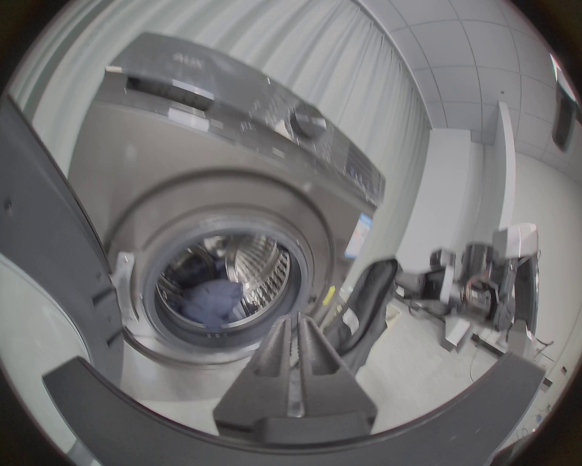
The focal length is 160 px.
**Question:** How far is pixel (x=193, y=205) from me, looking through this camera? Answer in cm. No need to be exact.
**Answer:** 19 centimeters

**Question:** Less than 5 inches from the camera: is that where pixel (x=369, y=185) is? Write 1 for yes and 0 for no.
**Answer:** 0

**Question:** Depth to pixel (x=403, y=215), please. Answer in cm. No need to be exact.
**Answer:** 187 centimeters

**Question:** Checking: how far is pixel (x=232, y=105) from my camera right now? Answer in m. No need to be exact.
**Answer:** 0.15 meters

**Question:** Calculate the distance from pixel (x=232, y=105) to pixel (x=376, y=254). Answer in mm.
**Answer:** 1960 millimeters

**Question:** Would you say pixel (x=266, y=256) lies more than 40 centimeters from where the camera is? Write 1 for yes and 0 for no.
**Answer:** 1

